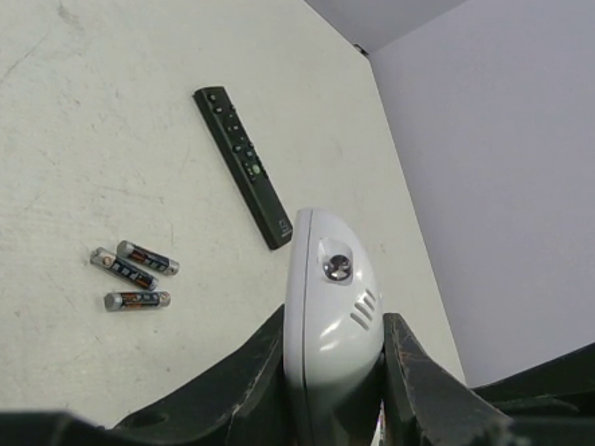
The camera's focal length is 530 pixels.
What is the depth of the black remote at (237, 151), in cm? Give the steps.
Real size ≈ 14.8 cm
Endpoints: (207, 88), (283, 244)
Size in the image = √((283 - 207)² + (244 - 88)²) = 174 px
Depth = focal length × real size / size in the image = 530 × 14.8 / 174 = 45.1 cm
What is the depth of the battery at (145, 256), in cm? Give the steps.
Real size ≈ 4.2 cm
Endpoints: (119, 246), (178, 270)
Size in the image = √((178 - 119)² + (270 - 246)²) = 64 px
Depth = focal length × real size / size in the image = 530 × 4.2 / 64 = 34.8 cm
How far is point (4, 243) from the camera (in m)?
0.27
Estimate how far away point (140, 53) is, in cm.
40.5
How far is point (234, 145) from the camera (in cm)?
45.5
